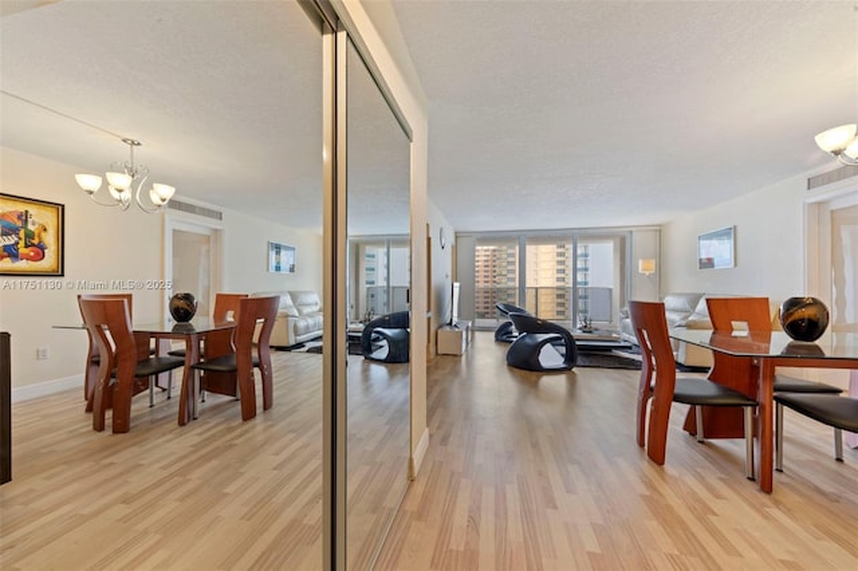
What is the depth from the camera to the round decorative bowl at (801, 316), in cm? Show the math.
Opposite edges: (779, 318), (829, 318)
Real size across the line of sight ≈ 30.5 cm
Size in the image = 829 - 779 = 50 px
Focal length ≈ 340 px
Depth = focal length * real size / size in the image = 340 * 30.5 / 50 = 207.4 cm
